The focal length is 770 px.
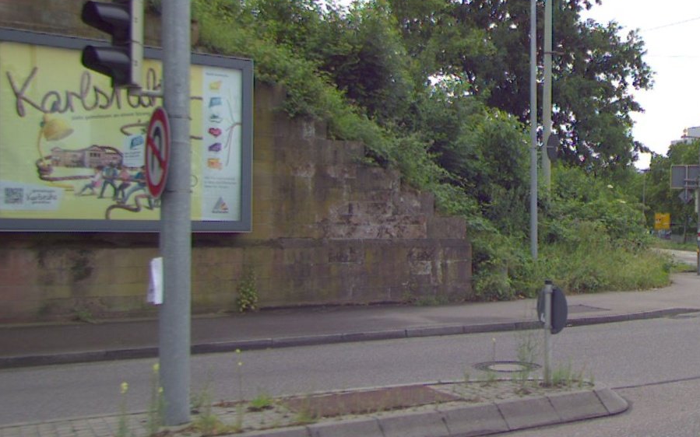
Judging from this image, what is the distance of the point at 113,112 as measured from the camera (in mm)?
12609

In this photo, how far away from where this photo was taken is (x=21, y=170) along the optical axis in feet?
39.8

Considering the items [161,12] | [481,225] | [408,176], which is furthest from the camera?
[481,225]

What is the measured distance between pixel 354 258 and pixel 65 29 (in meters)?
5.79

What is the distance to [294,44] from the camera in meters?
17.6

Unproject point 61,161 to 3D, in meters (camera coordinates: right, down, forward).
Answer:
(-4.17, -0.81, 12.35)

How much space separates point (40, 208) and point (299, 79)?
4.80 metres

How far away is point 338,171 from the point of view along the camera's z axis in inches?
565

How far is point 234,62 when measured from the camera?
13338mm

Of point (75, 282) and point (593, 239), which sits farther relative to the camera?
point (593, 239)

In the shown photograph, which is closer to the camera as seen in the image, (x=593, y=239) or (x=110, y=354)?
(x=110, y=354)

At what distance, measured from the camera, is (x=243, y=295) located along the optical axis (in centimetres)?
1355

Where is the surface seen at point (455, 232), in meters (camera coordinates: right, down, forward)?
(2.14, 0.27, 15.30)

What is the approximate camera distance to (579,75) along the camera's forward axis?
39297 millimetres

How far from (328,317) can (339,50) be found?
747cm

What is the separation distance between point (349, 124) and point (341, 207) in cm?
161

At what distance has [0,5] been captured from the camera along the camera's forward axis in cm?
1228

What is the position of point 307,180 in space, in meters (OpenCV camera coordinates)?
(-0.71, -0.66, 14.11)

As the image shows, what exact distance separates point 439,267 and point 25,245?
7067 mm

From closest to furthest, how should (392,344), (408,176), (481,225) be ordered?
1. (392,344)
2. (408,176)
3. (481,225)

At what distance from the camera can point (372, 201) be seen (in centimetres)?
1462

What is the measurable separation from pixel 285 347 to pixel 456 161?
10.4 m

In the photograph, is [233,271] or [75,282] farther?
[233,271]
